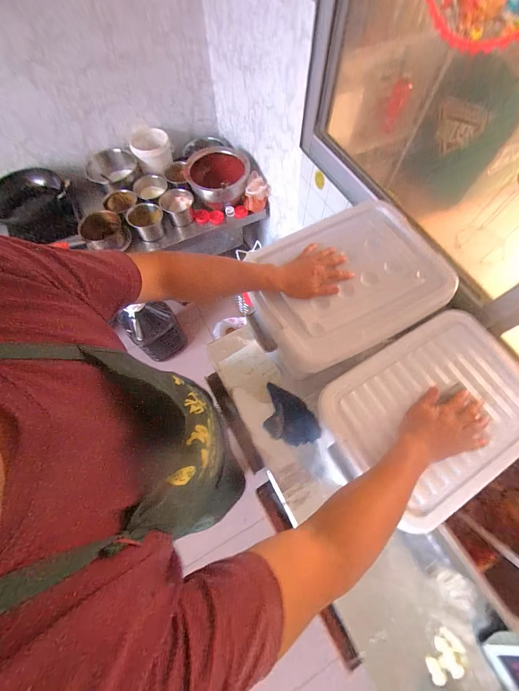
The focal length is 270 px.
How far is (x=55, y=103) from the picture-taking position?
1109 mm

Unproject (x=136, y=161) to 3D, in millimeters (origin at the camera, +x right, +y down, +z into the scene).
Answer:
(-587, -892, 1298)

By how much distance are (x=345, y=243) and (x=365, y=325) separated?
212 mm

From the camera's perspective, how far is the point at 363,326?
54.4 centimetres

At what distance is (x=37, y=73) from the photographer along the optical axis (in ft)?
3.312

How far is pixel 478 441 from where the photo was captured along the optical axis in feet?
1.520

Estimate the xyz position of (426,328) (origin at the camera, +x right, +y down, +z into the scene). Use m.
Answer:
(0.354, -0.037, 0.554)

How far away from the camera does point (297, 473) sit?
660mm

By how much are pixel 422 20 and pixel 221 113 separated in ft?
3.014

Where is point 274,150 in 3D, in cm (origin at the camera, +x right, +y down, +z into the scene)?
(6.4, -75.9, 103.0)

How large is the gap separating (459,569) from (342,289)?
672 mm

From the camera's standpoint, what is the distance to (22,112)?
3.551ft

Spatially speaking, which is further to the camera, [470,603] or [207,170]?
[207,170]

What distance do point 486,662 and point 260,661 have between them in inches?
25.87

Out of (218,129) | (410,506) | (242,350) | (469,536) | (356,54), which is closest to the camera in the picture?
(410,506)

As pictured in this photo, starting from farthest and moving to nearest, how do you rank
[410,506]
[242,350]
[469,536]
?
[242,350] > [469,536] > [410,506]

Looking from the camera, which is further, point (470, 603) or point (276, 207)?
point (276, 207)

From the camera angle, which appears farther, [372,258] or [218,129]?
[218,129]

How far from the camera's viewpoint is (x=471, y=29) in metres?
0.413

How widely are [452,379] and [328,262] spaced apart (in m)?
0.342

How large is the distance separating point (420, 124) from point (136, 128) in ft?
5.301

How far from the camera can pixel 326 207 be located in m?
0.965

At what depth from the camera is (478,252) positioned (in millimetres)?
1861
